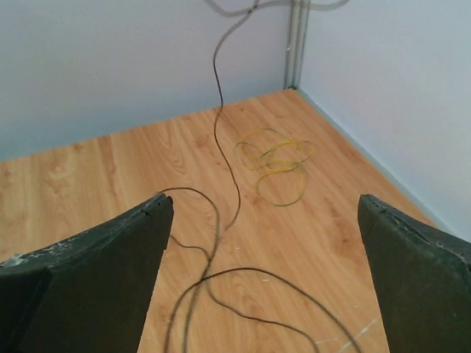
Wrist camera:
(1) The white scratch at (343, 348) right of the gripper?
Solution: yes
